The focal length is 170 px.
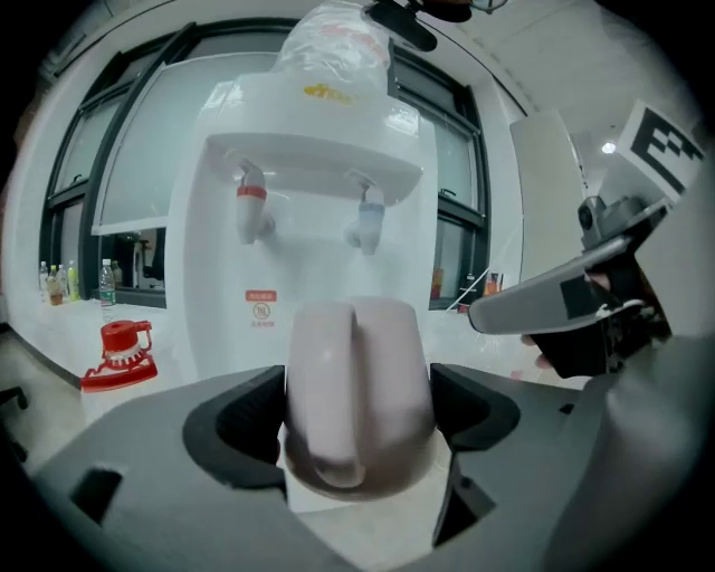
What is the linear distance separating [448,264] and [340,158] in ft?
4.19

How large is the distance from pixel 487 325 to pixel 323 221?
17.4 cm

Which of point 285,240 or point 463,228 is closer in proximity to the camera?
point 285,240

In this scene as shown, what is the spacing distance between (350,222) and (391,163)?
81 mm

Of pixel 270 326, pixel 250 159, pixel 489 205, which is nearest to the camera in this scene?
pixel 250 159

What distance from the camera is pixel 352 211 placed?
0.579 ft

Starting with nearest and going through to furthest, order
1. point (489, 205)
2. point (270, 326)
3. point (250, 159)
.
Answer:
1. point (250, 159)
2. point (270, 326)
3. point (489, 205)

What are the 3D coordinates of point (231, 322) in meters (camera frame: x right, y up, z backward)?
(-0.136, -0.039, -0.156)

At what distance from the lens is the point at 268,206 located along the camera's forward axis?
15.0cm

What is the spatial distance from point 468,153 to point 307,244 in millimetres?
1657

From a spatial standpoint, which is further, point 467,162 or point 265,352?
point 467,162

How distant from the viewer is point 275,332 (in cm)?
17.1

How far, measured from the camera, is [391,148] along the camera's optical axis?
0.502 ft

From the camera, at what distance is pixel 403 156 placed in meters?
0.16

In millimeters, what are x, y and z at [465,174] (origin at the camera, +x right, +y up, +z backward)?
(832, 862, -1034)

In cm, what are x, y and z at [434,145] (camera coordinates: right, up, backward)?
(10.0, 18.4, -17.2)

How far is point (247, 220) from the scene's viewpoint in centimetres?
11.7

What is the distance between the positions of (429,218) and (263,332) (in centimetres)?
23.1

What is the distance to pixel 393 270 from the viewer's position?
0.652 feet

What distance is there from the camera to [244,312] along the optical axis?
0.16 metres

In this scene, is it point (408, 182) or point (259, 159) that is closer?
point (259, 159)

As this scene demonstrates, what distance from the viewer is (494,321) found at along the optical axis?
9.6cm

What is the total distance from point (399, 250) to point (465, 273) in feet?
4.22
